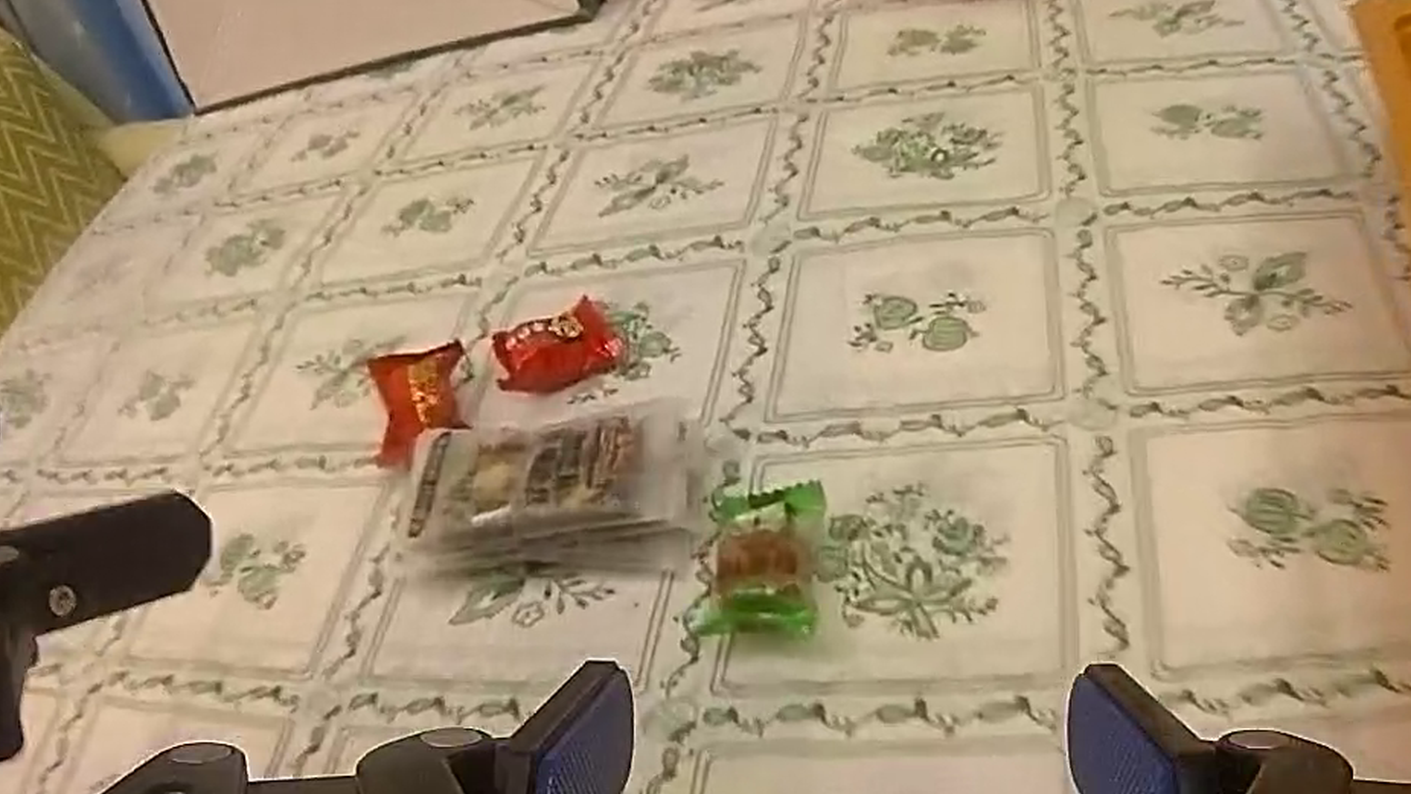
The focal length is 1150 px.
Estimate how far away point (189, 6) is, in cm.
54.6
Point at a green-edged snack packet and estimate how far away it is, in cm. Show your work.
Location: (764, 560)
Edge pixels: (712, 555), (817, 563)
Size in pixels = √((817 - 712)² + (563 - 555)²) = 105 px
True size ≈ 2.5 cm
Depth = focal length · true size / size in pixels = 1150 · 2.5 / 105 = 27.4 cm
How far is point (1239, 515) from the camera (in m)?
0.26
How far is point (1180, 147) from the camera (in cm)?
36.6
